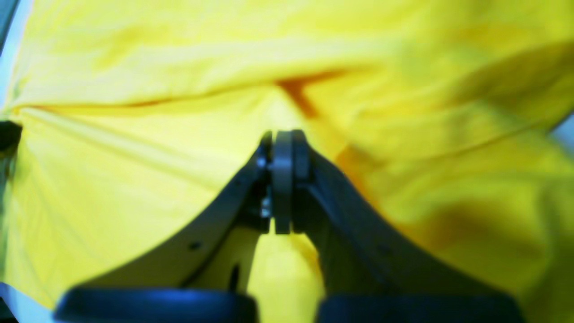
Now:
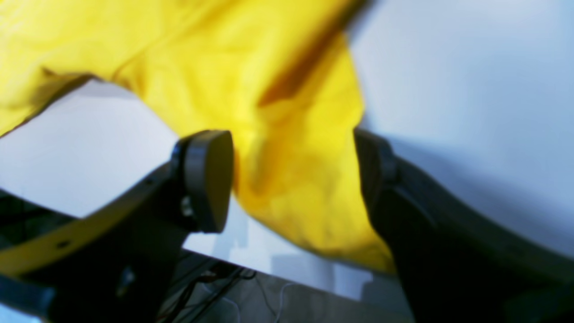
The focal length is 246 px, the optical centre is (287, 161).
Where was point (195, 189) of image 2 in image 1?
moved
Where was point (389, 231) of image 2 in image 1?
on the gripper
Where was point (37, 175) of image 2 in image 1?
out of view
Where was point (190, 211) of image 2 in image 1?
on the gripper
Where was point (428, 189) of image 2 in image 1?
on the gripper
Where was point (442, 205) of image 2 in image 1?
on the gripper
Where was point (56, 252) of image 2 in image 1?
on the gripper
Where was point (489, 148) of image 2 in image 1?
out of view
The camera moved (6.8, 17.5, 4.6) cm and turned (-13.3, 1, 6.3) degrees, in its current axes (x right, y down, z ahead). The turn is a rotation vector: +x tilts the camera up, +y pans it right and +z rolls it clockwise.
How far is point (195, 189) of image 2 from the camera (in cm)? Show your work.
Same point in image 1: it moved, so can't triangulate
Depth by eye ~ 8.1 cm
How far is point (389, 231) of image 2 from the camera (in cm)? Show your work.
Same point in image 1: it moves with the camera, so can't triangulate
Depth by eye ~ 7.8 cm
